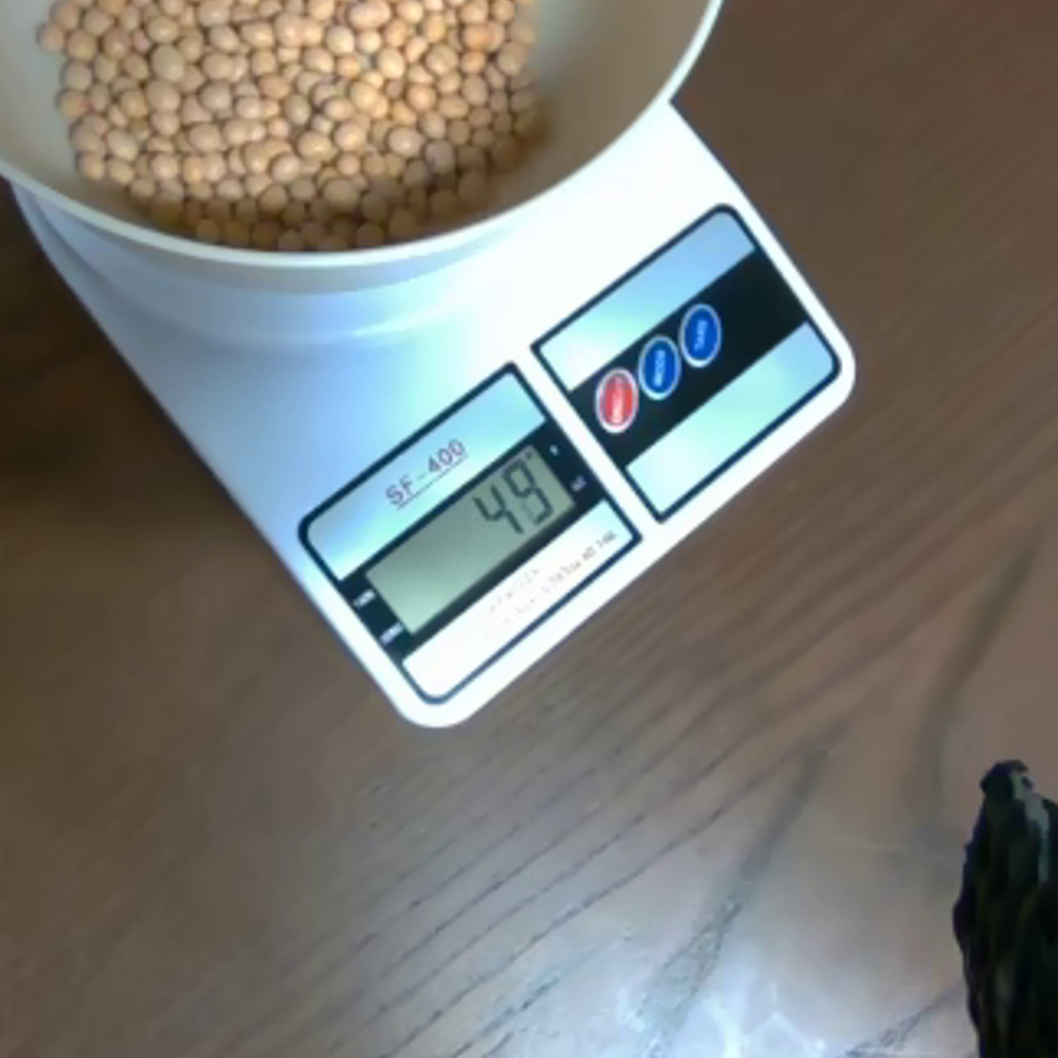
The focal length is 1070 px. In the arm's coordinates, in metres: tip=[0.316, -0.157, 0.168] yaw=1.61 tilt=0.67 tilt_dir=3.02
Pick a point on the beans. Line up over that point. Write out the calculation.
Beans: at (289, 50)
Where the gripper would land: (376, 751)
Offset right in the picture ≈ -0.027 m
Offset up in the picture ≈ 0.158 m
Picture right, in the arm's axes = (cos(yaw), sin(yaw)) = (cos(1.61), sin(1.61)) = (-0.039, 0.999)
Picture up, in the arm's axes = (-sin(yaw), cos(yaw)) = (-0.999, -0.039)
Move = offset right × picture right + offset up × picture up = -0.027 × (-0.039, 0.999) + 0.158 × (-0.999, -0.039) = (-0.157, -0.033) m
Goal = tip + move = (0.316, -0.157) + (-0.157, -0.033) = (0.159, -0.190) m
Distance to move = √((-0.157)² + (-0.033)²) = 0.160 m
Lined up before moving (within 0.02 m)? 0.160 ≥ 0.02, so no
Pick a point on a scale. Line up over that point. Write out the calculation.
Scale: at (542, 509)
Where the gripper would land: (376, 751)
Offset right in the picture ≈ 0.038 m
Offset up in the picture ≈ 0.059 m
Picture right, in the arm's axes = (cos(yaw), sin(yaw)) = (cos(1.61), sin(1.61)) = (-0.039, 0.999)
Picture up, in the arm's axes = (-sin(yaw), cos(yaw)) = (-0.999, -0.039)
Move = offset right × picture right + offset up × picture up = 0.038 × (-0.039, 0.999) + 0.059 × (-0.999, -0.039) = (-0.060, 0.036) m
Goal = tip + move = (0.316, -0.157) + (-0.060, 0.036) = (0.256, -0.121) m
Distance to move = √((-0.060)² + 0.036²) = 0.070 m
Lined up before moving (within 0.02 m)? 0.070 ≥ 0.02, so no
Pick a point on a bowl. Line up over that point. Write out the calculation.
Bowl: at (643, 50)
Where the gripper would land: (376, 751)
Offset right in the picture ≈ 0.046 m
Offset up in the picture ≈ 0.141 m
Picture right, in the arm's axes = (cos(yaw), sin(yaw)) = (cos(1.61), sin(1.61)) = (-0.039, 0.999)
Picture up, in the arm's axes = (-sin(yaw), cos(yaw)) = (-0.999, -0.039)
Move = offset right × picture right + offset up × picture up = 0.046 × (-0.039, 0.999) + 0.141 × (-0.999, -0.039) = (-0.143, 0.040) m
Goal = tip + move = (0.316, -0.157) + (-0.143, 0.040) = (0.173, -0.117) m
Distance to move = √((-0.143)² + 0.040²) = 0.148 m
Lined up before moving (within 0.02 m)? 0.148 ≥ 0.02, so no
